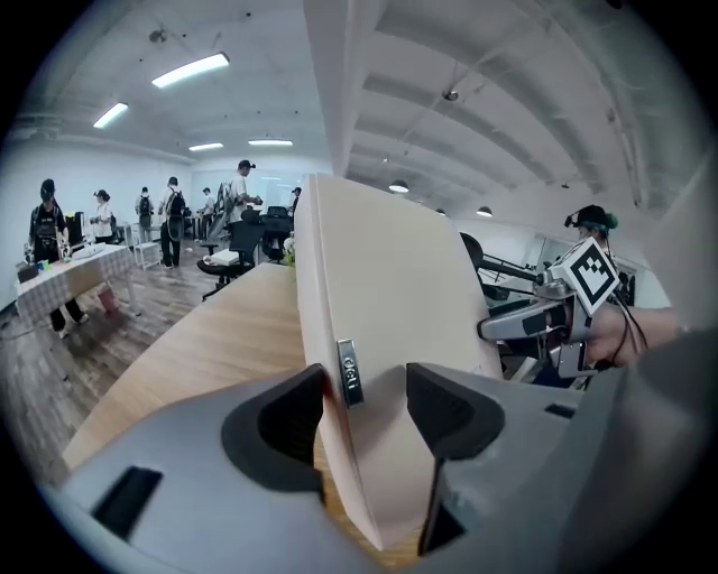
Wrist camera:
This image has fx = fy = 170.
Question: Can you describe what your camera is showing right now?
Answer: A gripper's dark-tipped jaws are at a pale, flat case-like object with a small metal label above a wooden table, in a large room where several people stand in the background.

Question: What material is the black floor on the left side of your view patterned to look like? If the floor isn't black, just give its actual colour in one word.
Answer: Brown

Question: How far apart are pixel (338,389) and pixel (349,351) in real space, point to point in mm? Number only.
Answer: 22

Question: need distance the small metal tag seen at (349,371) to pixel (517,256)
Give it in mm. Number only.
Answer: 6680

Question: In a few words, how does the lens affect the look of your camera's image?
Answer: Fisheye distortion with dark corners

